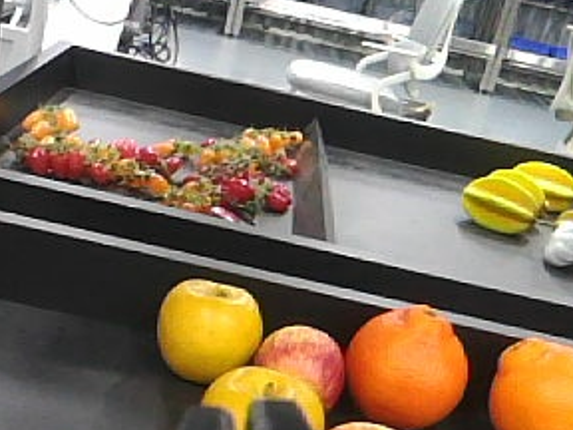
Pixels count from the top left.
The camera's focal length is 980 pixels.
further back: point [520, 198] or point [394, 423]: point [520, 198]
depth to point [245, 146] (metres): 1.36
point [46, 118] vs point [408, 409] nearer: point [408, 409]
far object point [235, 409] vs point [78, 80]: point [78, 80]
